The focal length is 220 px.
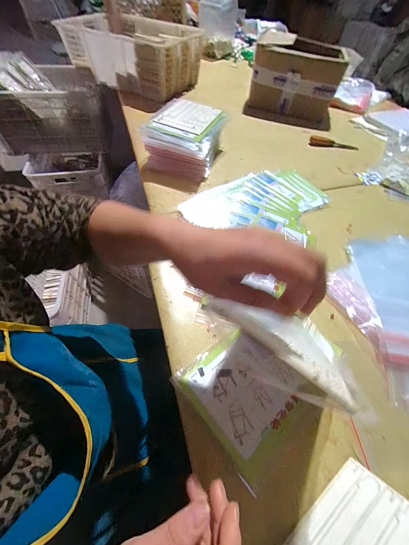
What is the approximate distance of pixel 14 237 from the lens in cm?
22.0

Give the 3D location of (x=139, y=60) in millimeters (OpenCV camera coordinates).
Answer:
(-225, -730, 757)

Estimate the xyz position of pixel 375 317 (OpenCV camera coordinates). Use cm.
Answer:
(28.5, 7.5, 36.6)

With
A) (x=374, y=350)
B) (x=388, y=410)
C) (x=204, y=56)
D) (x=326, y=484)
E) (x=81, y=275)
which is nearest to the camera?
(x=326, y=484)

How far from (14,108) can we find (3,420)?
150.0 cm

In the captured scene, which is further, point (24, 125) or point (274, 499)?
point (24, 125)

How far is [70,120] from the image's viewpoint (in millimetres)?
1224

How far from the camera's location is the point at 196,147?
20.87 inches

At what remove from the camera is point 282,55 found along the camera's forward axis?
2.435ft

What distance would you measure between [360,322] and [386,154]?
0.691m

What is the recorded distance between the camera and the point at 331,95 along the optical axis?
0.836 m

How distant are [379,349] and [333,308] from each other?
85 mm

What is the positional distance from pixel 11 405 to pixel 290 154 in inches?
35.52

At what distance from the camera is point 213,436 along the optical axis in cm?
27.7

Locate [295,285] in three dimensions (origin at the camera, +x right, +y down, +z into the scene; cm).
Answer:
(7.0, 1.0, 16.9)

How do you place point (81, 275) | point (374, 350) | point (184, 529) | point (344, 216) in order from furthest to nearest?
point (81, 275)
point (344, 216)
point (374, 350)
point (184, 529)

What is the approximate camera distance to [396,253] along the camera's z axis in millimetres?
469

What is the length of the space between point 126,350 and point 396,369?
47.9 cm

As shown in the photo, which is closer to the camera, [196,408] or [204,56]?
[196,408]

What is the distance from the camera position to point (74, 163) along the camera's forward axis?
5.632ft

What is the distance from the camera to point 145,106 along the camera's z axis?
994mm

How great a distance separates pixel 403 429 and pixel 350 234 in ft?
1.242

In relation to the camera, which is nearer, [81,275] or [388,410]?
[388,410]
